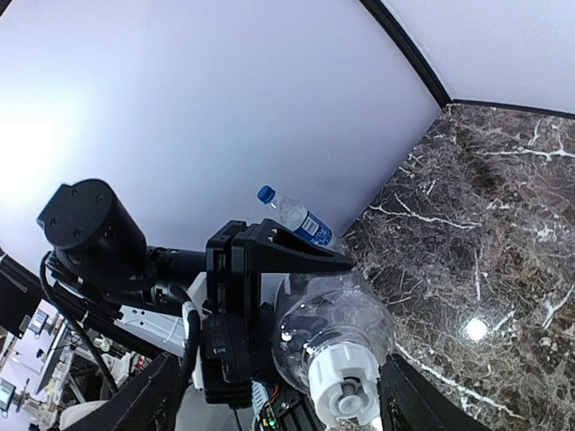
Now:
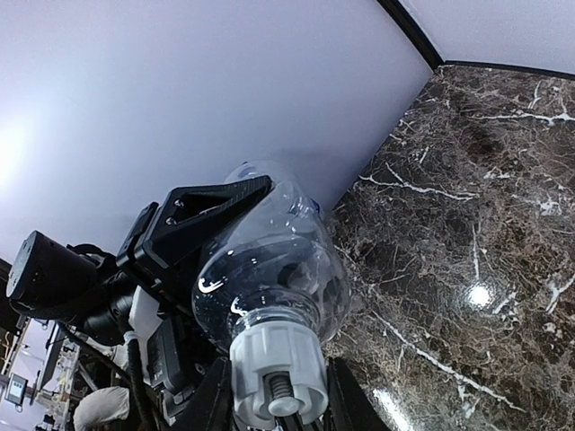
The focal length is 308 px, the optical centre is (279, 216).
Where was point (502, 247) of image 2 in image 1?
[502, 271]
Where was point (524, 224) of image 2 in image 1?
[522, 250]
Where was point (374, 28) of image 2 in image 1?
[388, 66]
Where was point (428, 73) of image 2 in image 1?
[436, 110]
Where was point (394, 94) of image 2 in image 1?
[404, 130]
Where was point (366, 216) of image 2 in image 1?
[374, 243]
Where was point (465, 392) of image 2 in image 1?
[468, 403]
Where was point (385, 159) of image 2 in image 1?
[394, 190]
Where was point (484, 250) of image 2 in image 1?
[485, 274]
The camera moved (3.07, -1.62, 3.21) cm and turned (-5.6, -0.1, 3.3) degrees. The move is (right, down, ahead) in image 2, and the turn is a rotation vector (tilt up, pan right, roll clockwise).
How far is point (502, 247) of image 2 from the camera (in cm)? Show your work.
Match in image 1: (502, 271)
Lens distortion: too large to triangulate
Depth by eye: about 33.6 cm
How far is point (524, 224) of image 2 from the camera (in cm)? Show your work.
Match in image 1: (522, 250)
Lens distortion: too large to triangulate
Depth by eye: about 32.1 cm
